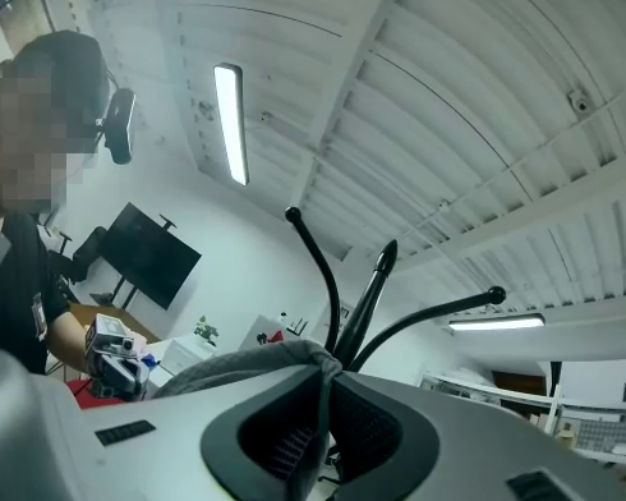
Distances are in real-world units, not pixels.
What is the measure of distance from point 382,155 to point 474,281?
5.481 ft

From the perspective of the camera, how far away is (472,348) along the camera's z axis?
93.66 inches

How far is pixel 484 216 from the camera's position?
1198 mm

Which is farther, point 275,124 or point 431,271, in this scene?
point 431,271

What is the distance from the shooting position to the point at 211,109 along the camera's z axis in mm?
1312

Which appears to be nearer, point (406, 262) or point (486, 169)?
point (486, 169)

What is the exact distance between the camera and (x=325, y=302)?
7.522ft

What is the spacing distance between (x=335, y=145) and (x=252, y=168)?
1262mm

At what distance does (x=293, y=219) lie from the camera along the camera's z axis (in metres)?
0.249

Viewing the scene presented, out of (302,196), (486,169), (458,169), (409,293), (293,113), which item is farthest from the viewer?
(409,293)

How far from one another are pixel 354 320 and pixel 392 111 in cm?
137.6

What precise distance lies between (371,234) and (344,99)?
1.471 m

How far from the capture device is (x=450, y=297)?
7.500 ft

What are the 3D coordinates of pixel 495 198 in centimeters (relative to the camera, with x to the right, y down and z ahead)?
(129.4, -41.1, 104.3)

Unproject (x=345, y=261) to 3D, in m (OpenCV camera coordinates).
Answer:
(0.434, 0.142, 2.541)

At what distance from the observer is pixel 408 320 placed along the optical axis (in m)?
0.196

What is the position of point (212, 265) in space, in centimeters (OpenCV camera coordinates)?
(-128.4, 17.0, 233.2)

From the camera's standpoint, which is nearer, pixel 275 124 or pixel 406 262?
pixel 275 124

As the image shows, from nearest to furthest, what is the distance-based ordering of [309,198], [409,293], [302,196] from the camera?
[302,196], [309,198], [409,293]

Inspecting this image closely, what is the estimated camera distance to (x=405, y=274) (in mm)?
2225

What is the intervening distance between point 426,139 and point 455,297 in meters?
2.175

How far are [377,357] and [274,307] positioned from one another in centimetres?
155.7

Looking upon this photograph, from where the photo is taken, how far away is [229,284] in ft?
7.577
